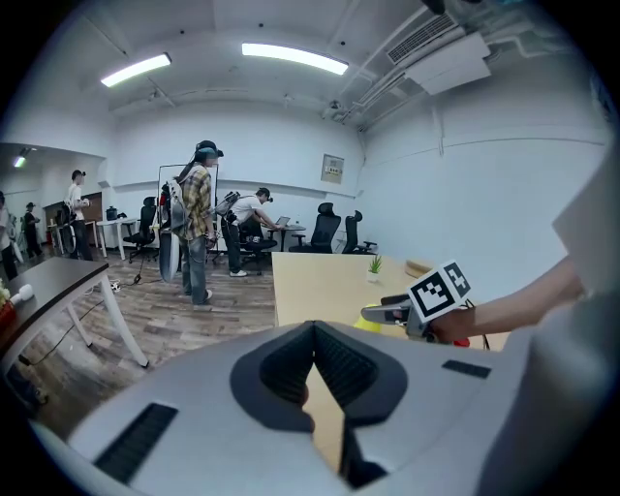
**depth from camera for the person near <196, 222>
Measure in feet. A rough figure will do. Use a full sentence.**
Looking through the camera, the person near <196, 222> is about 3 feet away.

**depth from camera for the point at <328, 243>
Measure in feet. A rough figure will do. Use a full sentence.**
Looking through the camera, the point at <328, 243> is about 7 feet away.

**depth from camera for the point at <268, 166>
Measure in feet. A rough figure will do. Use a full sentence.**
Looking through the camera, the point at <268, 166> is about 8 feet away.

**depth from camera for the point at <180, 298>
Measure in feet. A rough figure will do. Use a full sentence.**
Looking through the camera, the point at <180, 298> is about 4 feet away.

